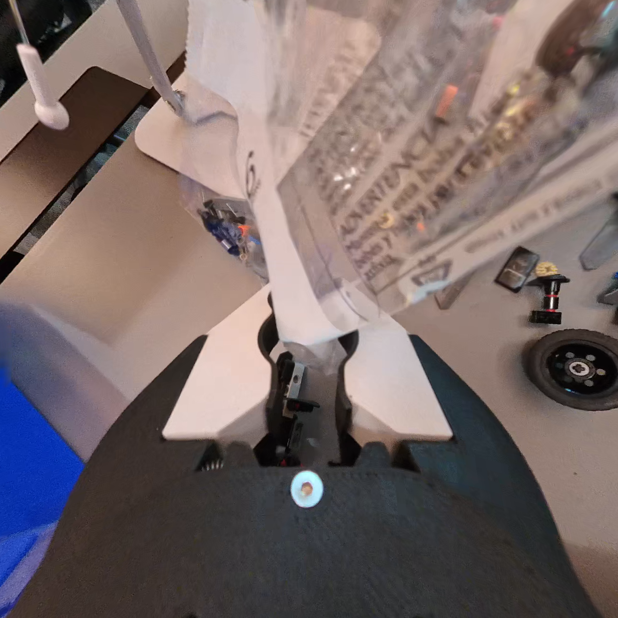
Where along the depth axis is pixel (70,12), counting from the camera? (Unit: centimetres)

78.2 cm

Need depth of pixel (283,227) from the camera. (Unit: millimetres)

77 mm

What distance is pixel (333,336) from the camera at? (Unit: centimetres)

7.9 cm

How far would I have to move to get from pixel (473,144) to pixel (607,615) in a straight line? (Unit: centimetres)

24.5 cm

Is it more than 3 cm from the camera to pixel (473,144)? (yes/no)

yes

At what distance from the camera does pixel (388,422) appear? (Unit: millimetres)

65 mm

